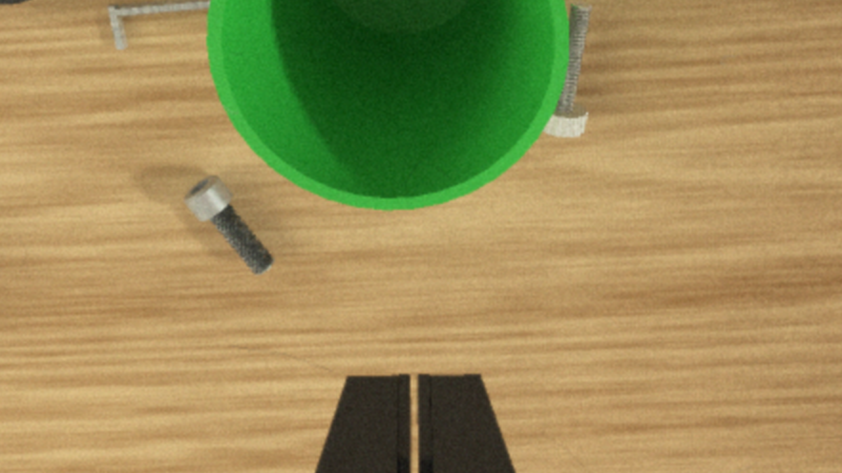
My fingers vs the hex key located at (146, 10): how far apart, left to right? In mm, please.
73 millimeters left, more or less.
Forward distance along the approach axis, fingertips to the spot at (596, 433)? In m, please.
About 0.180 meters.
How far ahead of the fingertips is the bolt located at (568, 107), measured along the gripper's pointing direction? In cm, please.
About 17.1 centimeters, forward only.
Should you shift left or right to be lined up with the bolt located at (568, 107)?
Pretty sure it's right.
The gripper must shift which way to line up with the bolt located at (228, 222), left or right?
Left, no doubt.
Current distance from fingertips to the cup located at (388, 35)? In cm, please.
roughly 17.7 centimeters
